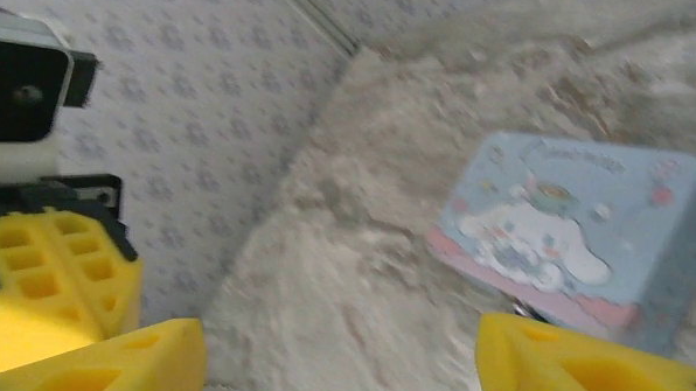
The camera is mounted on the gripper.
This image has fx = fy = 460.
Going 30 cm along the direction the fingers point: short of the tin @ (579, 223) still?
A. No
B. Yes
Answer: A. No
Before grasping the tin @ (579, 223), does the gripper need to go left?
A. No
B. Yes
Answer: A. No
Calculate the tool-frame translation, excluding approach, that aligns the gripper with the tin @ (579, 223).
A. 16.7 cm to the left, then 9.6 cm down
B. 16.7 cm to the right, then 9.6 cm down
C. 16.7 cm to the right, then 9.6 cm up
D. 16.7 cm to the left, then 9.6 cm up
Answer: B. 16.7 cm to the right, then 9.6 cm down
